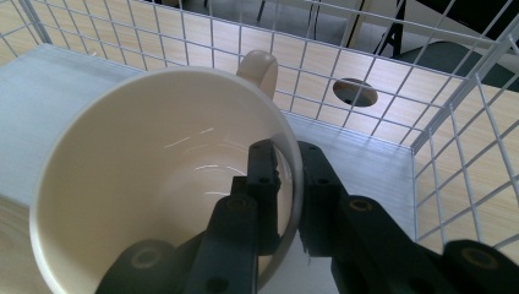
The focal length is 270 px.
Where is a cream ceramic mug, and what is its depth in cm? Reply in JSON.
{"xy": [148, 157], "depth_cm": 16.4}
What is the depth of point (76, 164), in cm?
11.5
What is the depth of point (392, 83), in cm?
31.2
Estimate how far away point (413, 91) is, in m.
0.306
